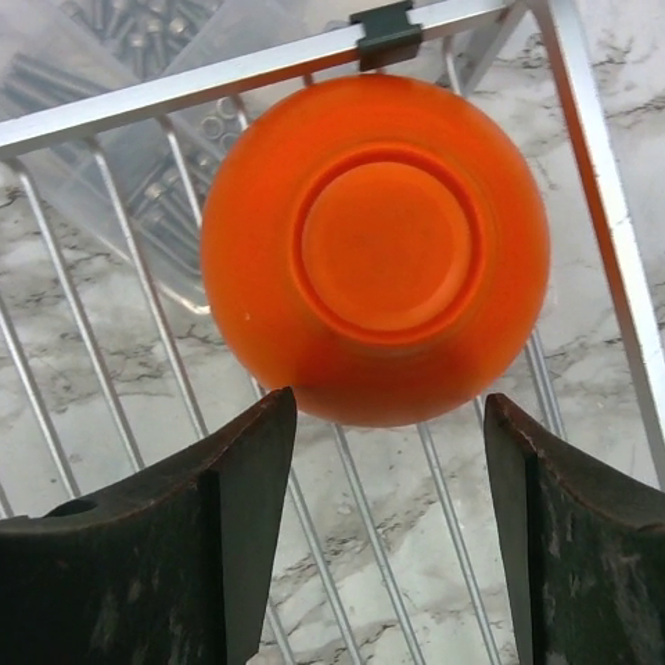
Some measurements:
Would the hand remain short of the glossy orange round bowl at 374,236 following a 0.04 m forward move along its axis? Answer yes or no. No.
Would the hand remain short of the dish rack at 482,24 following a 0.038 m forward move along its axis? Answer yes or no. Yes.
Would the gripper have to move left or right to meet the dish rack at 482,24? Right.
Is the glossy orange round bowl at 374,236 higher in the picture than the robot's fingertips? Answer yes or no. Yes.
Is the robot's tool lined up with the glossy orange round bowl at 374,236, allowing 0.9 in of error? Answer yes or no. No.
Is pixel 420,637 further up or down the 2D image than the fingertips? Down.
